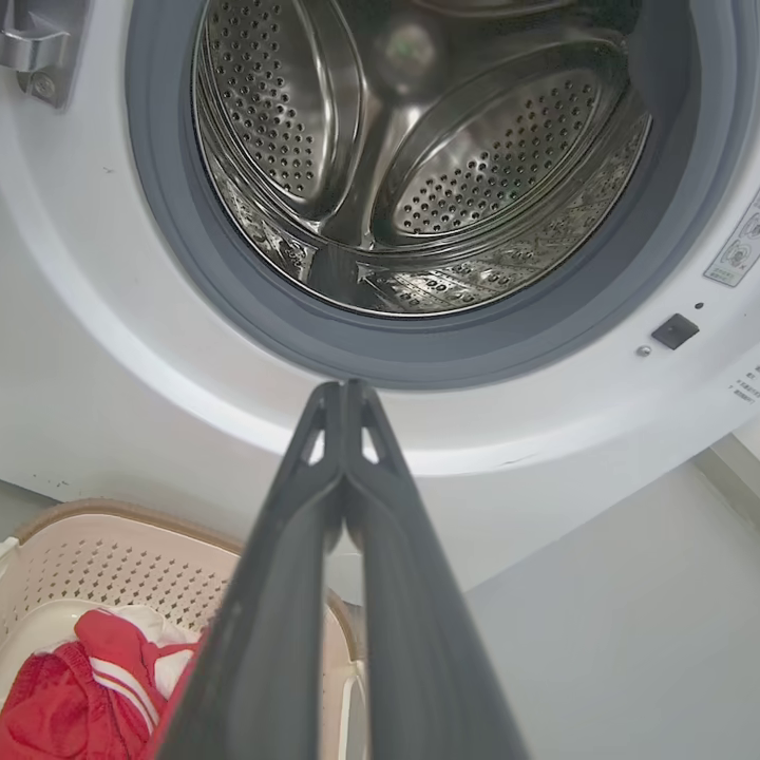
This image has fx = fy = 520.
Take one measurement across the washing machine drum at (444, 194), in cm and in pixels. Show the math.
Physical size ≈ 33.7 cm
Opposite edges: (147, 194), (716, 194)
Size in the image = 716 - 147 = 569 px
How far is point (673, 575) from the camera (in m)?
1.066
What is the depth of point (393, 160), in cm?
67.9
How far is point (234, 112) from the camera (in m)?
0.655
